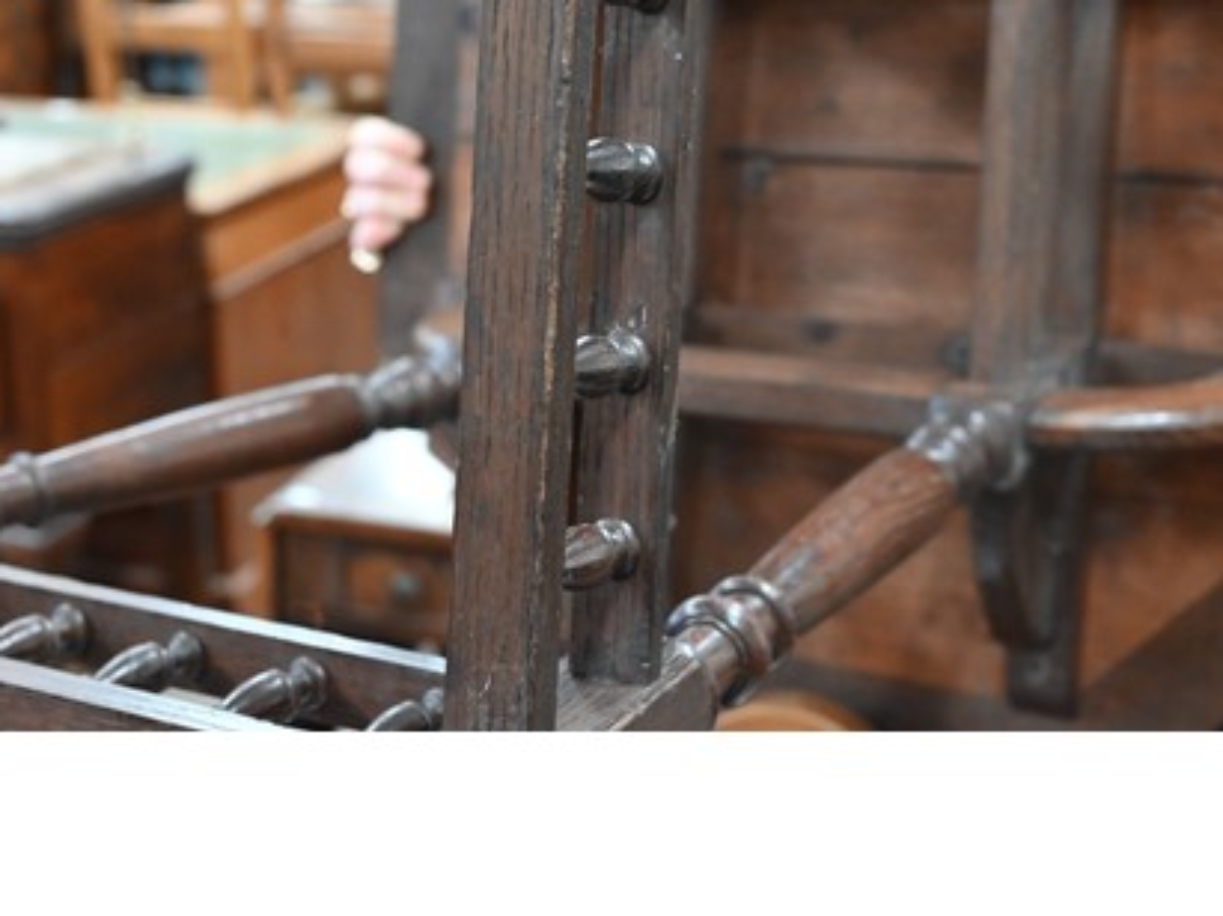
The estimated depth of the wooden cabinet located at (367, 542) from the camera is 4.49 meters.
